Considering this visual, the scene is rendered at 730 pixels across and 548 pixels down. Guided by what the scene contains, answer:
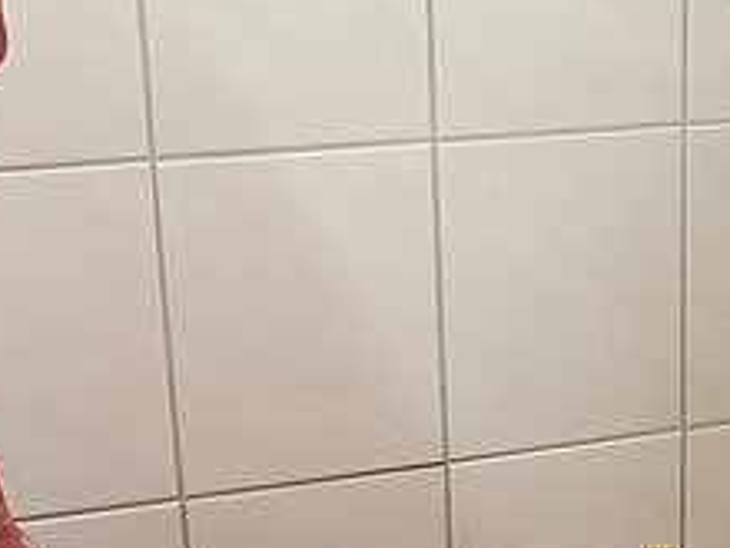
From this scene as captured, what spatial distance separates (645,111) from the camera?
130cm

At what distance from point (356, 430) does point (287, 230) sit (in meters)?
0.20

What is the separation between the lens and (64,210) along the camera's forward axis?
1.23m

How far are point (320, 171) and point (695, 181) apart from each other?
0.37 m

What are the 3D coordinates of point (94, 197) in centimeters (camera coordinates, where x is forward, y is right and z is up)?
(123, -23, 6)

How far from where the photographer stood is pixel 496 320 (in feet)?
4.32

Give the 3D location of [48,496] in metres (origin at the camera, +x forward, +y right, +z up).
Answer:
(1.27, -0.28, -0.20)

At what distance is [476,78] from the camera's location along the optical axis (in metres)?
1.26

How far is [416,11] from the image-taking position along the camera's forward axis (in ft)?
4.08

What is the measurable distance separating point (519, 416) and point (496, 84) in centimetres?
32

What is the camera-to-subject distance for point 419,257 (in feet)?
4.24

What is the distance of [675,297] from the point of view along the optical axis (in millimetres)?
1346

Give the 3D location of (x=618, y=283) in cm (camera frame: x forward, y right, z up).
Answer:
(133, 25, -1)

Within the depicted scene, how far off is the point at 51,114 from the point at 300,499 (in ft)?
1.36

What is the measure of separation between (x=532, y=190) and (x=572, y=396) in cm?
21

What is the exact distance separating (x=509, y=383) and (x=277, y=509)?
0.25 metres

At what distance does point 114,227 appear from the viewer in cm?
123

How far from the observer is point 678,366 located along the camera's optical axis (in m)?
1.36
